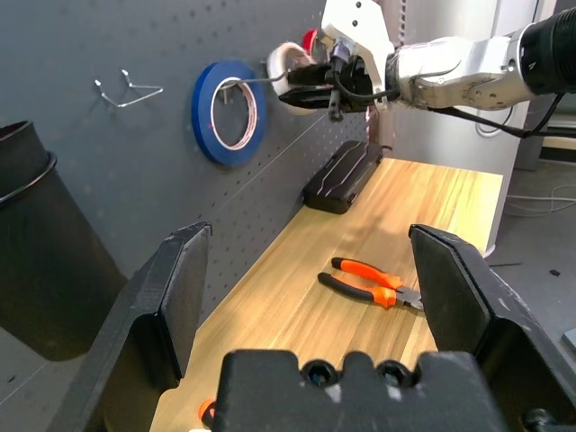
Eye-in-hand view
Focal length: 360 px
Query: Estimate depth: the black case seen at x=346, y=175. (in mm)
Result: 626 mm, roughly.
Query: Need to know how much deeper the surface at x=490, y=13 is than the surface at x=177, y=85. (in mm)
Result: By about 427 mm.
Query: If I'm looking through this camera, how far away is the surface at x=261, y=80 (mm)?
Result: Estimated at 436 mm.
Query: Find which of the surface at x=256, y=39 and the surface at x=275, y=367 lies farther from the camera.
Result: The surface at x=256, y=39, I'd say.
